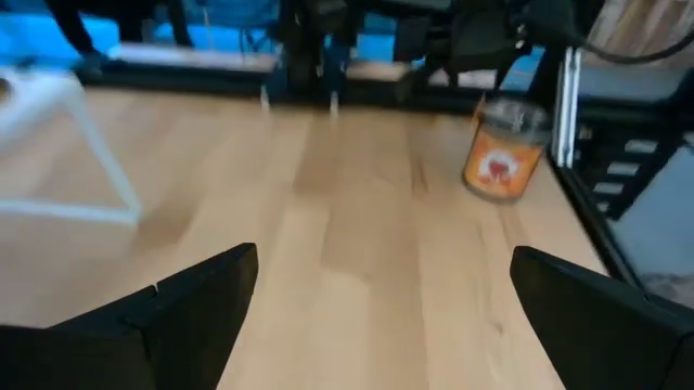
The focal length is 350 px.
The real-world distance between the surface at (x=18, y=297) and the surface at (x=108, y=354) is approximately 34.9 cm.
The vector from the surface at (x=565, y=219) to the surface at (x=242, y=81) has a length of 50.1 cm.
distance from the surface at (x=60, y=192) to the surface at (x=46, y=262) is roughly 10.3 cm
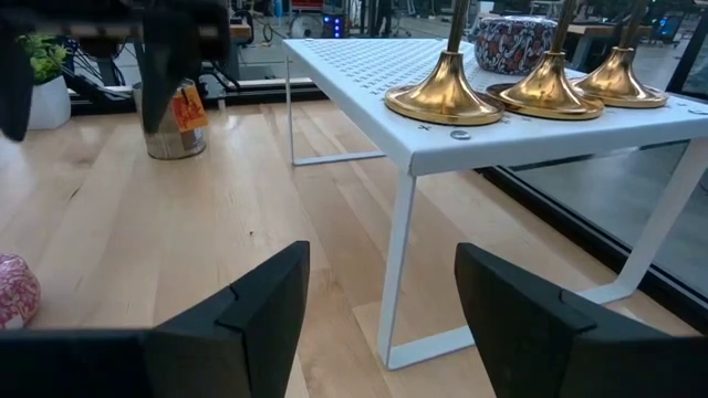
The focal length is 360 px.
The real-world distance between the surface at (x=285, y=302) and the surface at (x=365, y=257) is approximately 24.6 cm.
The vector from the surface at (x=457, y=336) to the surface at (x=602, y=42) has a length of 339.7 cm.
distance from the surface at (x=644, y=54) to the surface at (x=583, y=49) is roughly 215.9 cm
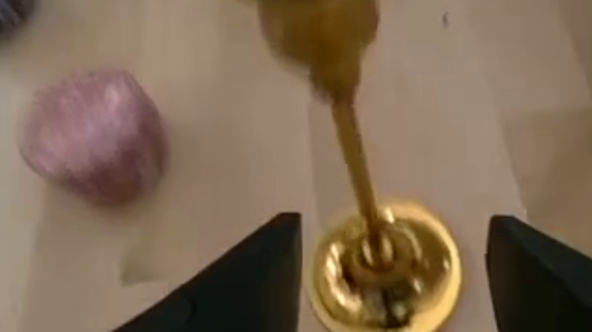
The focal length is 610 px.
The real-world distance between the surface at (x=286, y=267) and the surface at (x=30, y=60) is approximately 32.7 cm.
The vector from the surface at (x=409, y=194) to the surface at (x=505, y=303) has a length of 18.4 cm.
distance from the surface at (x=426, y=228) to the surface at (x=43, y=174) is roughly 17.2 cm
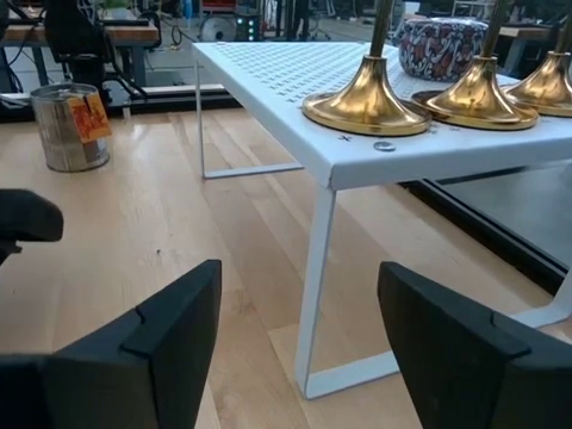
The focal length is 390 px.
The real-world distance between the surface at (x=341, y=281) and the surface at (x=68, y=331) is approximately 20.8 cm.
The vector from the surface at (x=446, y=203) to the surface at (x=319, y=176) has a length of 30.6 cm.
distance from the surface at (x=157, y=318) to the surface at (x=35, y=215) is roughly 21.4 cm
